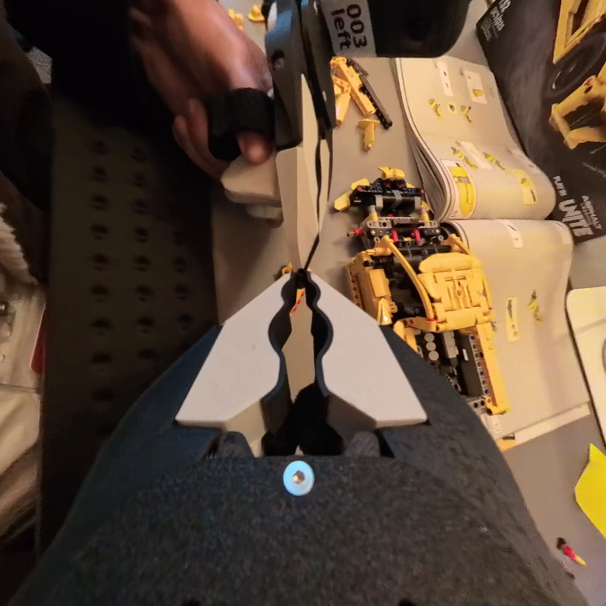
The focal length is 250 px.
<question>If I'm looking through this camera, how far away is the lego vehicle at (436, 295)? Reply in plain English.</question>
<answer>Roughly 19.8 cm.</answer>
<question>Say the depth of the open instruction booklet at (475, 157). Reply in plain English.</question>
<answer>32.1 cm or so.</answer>
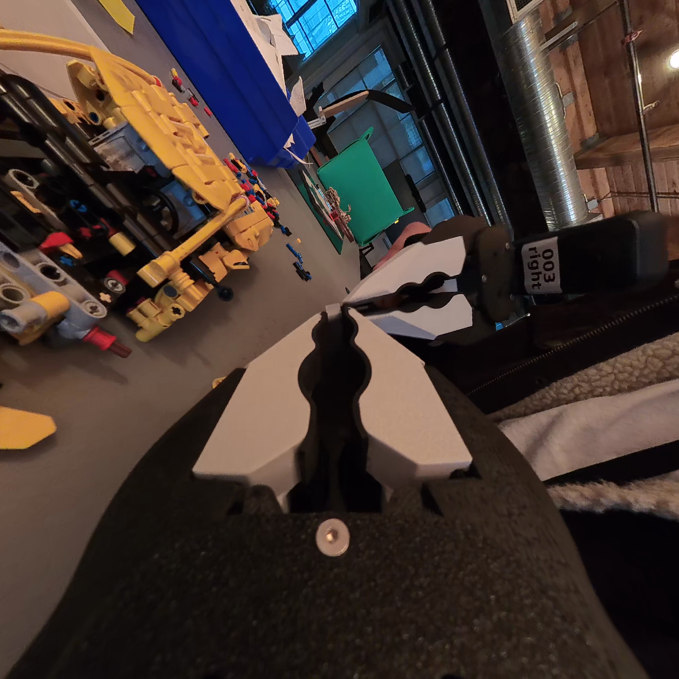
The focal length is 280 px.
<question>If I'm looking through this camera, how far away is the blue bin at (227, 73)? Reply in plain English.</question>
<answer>Roughly 39.0 cm.</answer>
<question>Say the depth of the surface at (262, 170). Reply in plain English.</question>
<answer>50.0 cm or so.</answer>
